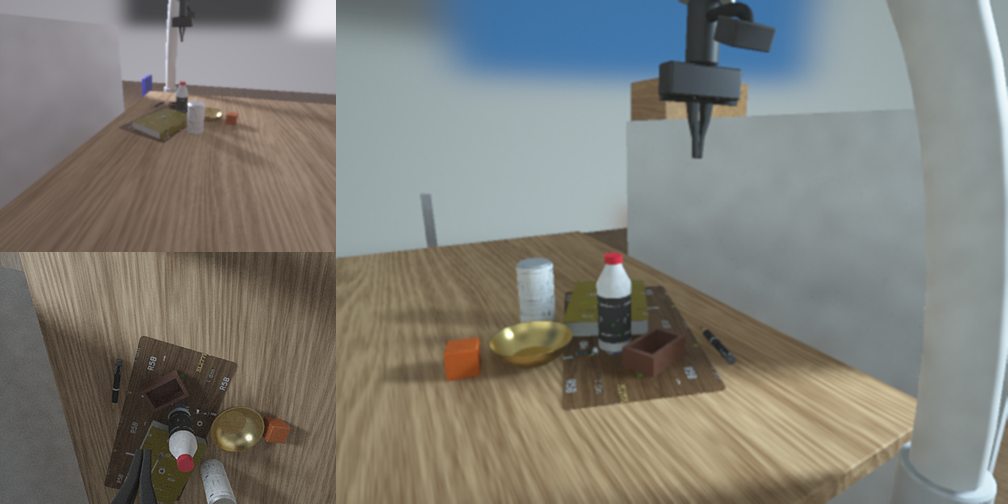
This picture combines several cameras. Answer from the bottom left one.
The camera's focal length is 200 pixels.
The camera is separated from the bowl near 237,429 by 521 mm.
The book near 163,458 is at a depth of 518 mm.
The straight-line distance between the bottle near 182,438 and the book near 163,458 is 163 mm.
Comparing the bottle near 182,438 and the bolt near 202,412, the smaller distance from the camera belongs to the bottle.
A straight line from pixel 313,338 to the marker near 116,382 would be 461 mm long.
